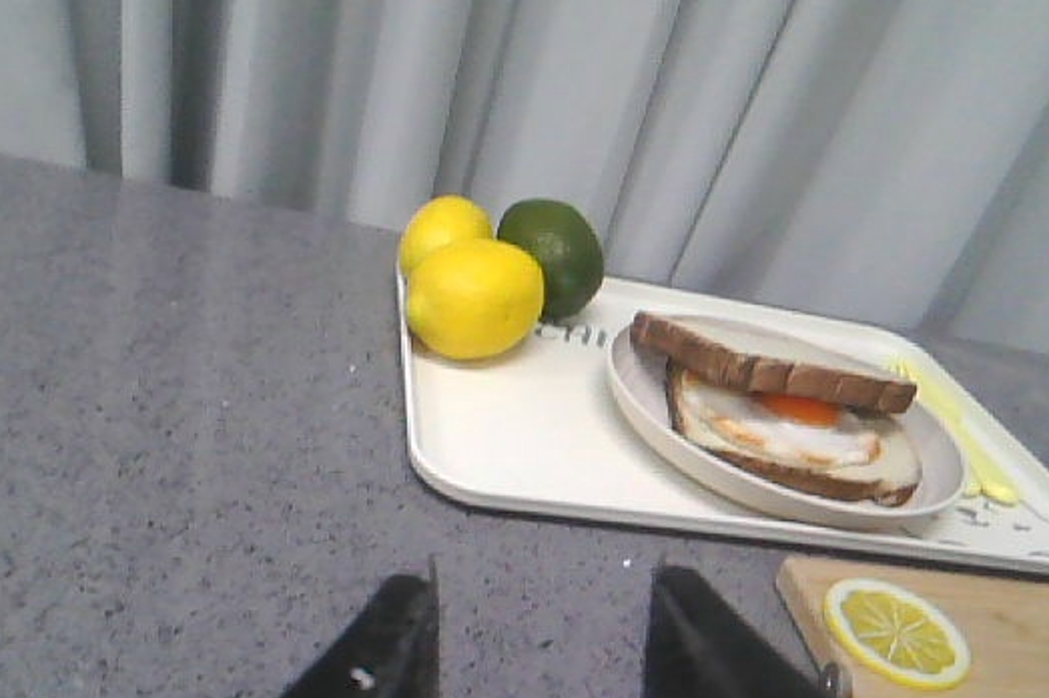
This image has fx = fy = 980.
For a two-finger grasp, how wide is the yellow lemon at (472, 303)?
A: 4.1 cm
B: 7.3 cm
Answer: B
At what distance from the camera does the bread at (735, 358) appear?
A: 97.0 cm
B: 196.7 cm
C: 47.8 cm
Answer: C
